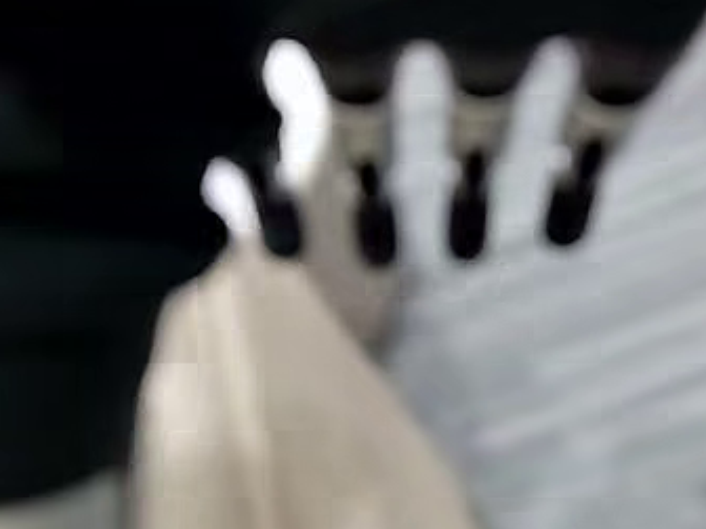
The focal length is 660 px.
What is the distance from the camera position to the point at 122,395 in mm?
125

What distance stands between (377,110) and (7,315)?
6.4cm

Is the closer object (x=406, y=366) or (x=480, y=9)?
(x=480, y=9)

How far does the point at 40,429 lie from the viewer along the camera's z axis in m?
0.117

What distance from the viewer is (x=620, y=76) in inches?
3.74

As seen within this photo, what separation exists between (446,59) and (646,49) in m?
0.027

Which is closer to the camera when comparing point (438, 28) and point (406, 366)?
point (438, 28)

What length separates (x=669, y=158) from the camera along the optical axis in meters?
0.829

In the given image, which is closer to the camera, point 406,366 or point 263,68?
point 263,68

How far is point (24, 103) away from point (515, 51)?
0.199 ft

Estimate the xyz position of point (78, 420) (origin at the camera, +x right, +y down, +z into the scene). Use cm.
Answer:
(-4.8, 2.8, 12.0)

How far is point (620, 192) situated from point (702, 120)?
0.473ft

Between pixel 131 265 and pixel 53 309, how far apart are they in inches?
0.50

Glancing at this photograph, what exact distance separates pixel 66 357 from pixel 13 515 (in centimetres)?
3.6

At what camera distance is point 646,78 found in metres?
0.096

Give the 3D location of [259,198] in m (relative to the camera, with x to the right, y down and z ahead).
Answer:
(-0.023, -0.016, 0.176)

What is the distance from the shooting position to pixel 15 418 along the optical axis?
0.114 m

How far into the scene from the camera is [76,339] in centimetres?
11.1

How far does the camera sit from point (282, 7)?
0.086 metres

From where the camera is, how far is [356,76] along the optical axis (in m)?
0.101

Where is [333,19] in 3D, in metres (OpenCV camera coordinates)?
(-0.002, -0.029, 0.086)
